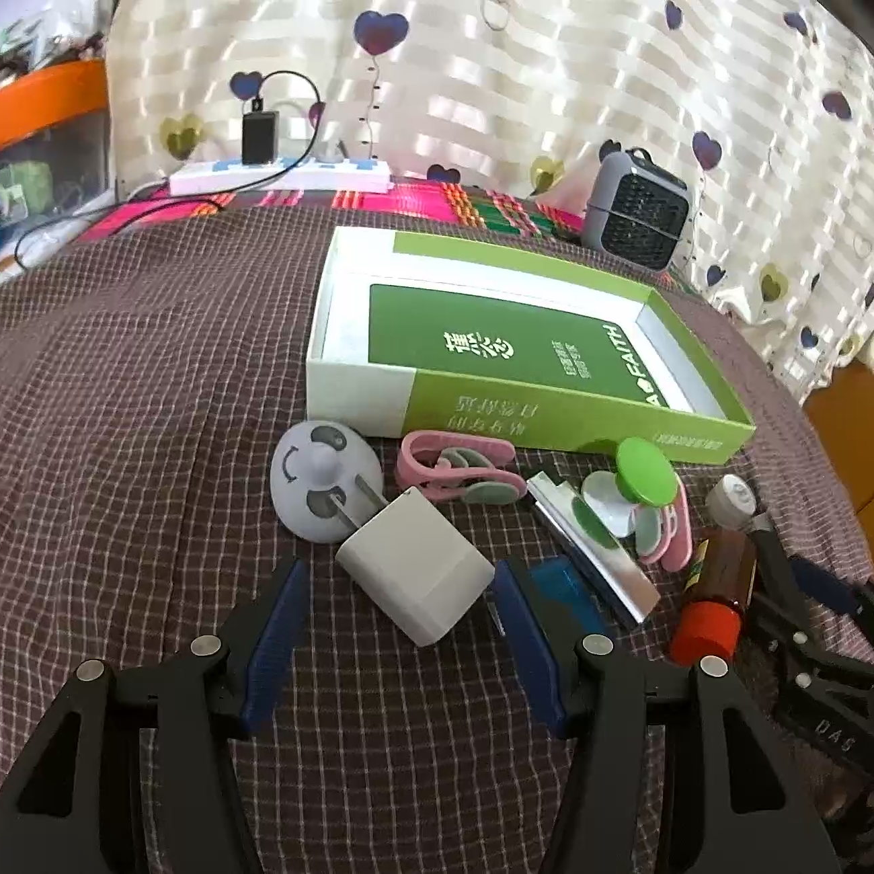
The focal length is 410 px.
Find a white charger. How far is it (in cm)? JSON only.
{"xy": [409, 559], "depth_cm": 11.6}
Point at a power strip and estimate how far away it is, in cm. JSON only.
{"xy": [204, 177], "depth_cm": 34.0}
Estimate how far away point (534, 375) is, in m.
0.21
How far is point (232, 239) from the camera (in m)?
0.26
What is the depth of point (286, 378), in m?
0.18
